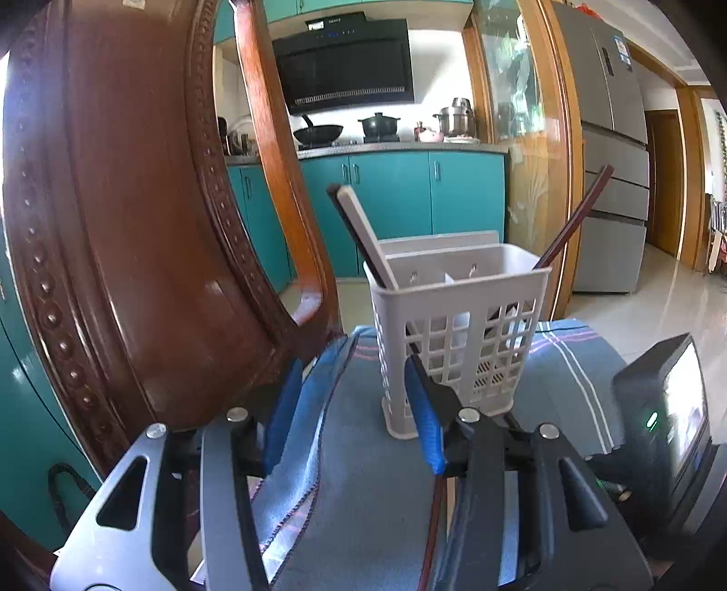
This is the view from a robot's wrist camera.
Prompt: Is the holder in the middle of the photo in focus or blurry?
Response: The holder is in focus, with its edges and slots clearly visible.

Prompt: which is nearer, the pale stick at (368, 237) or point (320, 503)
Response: pale stick at (368, 237)

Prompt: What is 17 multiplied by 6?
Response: It is 102.

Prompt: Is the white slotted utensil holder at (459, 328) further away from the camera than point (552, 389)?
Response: No.

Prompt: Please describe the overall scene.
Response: A slotted plastic holder with sticks in it stands on a cloth-covered surface, next to a carved wooden chair back. Behind it is a kitchen with teal cabinets, a black range hood and cookware on the counter, and a tall grey fridge stands to the right. Parts of a gripper are visible along the bottom.

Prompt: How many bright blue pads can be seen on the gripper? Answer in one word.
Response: Two

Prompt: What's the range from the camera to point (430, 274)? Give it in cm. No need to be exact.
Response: 25

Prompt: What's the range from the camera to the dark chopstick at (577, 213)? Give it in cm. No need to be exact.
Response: 15

